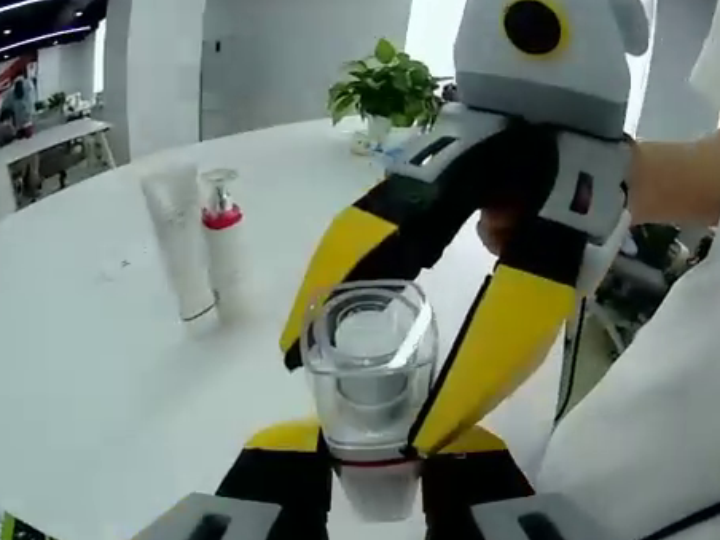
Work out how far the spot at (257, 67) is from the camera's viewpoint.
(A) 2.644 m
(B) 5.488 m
(A)
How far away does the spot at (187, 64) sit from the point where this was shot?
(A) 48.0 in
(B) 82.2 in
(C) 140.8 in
(B)
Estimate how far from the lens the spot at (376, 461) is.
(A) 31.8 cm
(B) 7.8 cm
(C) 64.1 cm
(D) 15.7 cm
(B)
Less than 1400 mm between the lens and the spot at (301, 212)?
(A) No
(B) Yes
(B)
